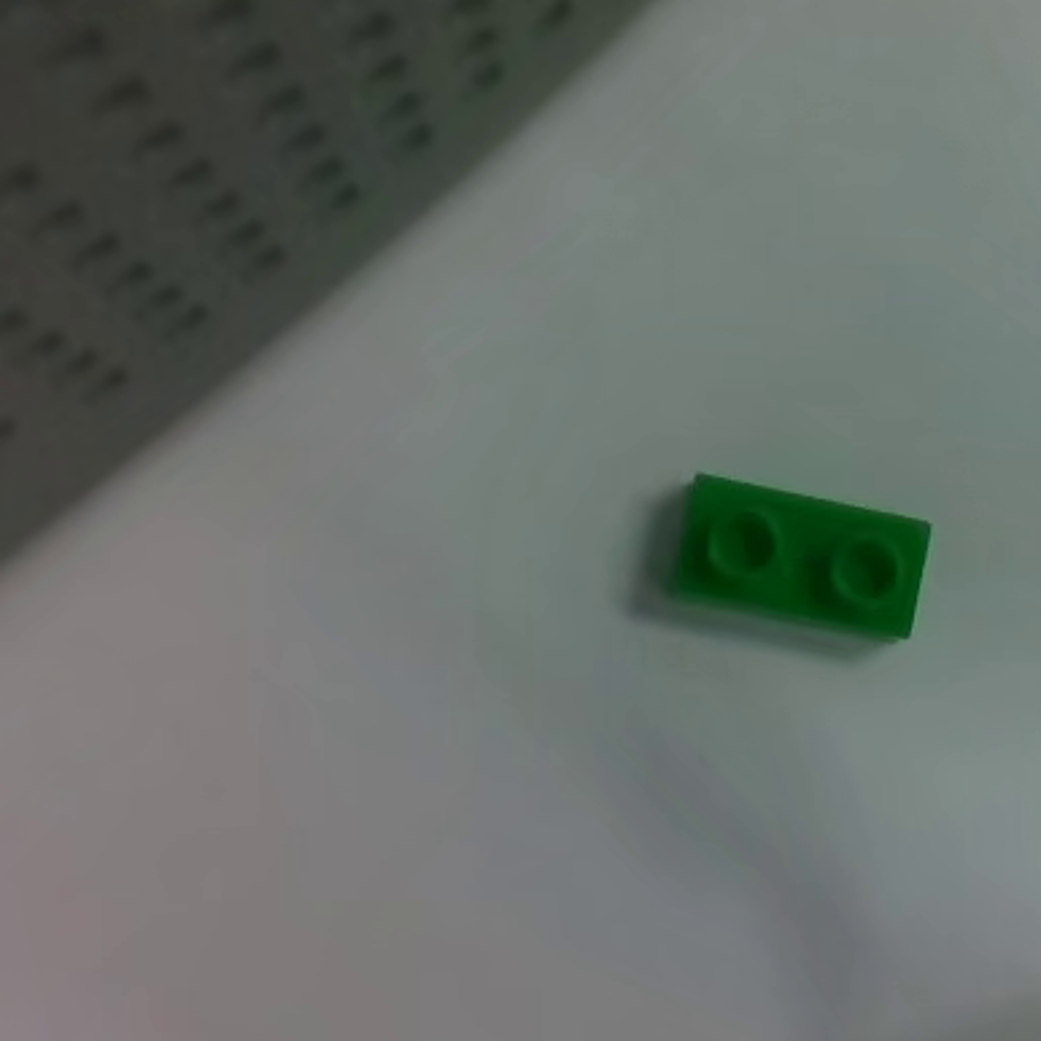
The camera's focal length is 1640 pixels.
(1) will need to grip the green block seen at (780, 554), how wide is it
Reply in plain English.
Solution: For the green block seen at (780, 554), the width is 1.5 cm.
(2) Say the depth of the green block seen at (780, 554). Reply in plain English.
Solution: The green block seen at (780, 554) has a depth from the camera of 20.4 cm.
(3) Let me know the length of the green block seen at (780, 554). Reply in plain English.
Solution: The span of the green block seen at (780, 554) along its longest direction is 3.0 cm.
